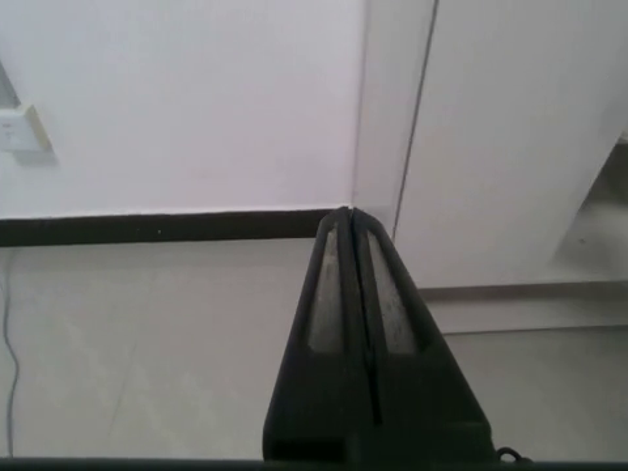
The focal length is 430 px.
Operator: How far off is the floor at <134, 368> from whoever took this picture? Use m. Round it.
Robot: 0.65
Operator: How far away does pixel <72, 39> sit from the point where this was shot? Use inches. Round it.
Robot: 23
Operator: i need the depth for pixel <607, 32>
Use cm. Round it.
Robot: 39
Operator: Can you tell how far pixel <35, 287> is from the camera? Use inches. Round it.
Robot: 29
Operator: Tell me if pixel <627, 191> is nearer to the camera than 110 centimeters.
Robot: yes
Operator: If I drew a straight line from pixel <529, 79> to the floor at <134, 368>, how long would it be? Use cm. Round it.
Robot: 65
